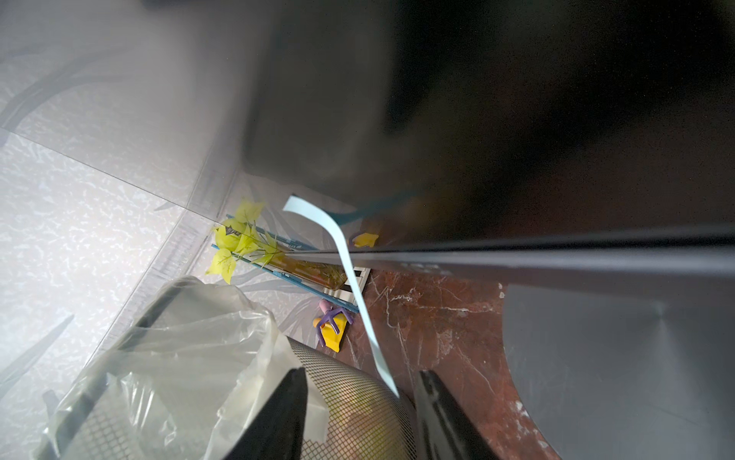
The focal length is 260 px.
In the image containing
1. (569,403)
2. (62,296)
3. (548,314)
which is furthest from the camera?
(62,296)

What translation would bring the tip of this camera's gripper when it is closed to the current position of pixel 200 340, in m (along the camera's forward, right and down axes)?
(0.062, -0.097, 0.011)

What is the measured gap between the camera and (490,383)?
0.23 m

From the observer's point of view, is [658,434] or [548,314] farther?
[548,314]

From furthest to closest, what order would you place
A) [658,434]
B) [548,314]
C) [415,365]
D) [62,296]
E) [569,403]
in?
[62,296]
[415,365]
[548,314]
[569,403]
[658,434]

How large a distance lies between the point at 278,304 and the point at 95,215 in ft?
1.36

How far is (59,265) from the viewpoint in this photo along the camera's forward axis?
504 mm

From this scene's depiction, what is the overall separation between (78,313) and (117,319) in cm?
6.4

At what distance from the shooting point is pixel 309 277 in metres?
0.58

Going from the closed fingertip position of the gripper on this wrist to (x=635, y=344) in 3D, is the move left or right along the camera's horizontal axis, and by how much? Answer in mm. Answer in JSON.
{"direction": "right", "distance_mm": 165}

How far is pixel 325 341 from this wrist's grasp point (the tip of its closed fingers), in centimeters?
46.9

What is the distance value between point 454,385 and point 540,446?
0.280 ft

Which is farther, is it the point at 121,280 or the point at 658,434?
the point at 121,280

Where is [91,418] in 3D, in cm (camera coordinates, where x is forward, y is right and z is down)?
(12.9, -13.5, 8.7)

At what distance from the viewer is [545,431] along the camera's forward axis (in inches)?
6.75

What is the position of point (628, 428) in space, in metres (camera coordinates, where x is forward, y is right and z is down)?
(0.142, 0.149, 0.101)

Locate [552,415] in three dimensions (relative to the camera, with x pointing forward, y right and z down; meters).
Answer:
(0.172, 0.130, 0.115)

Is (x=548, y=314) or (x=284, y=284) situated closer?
(x=548, y=314)

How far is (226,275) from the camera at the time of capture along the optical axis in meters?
0.45

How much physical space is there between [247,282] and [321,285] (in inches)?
7.39

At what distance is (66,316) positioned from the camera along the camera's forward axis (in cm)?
50.4

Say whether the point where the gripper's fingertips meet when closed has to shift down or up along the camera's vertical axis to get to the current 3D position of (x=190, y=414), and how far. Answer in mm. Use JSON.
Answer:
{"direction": "down", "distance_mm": 40}

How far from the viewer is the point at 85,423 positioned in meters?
0.13

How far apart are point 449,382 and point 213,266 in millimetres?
449

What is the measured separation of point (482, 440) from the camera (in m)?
0.06

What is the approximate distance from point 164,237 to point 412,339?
1.856ft

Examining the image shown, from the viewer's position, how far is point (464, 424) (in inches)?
2.58
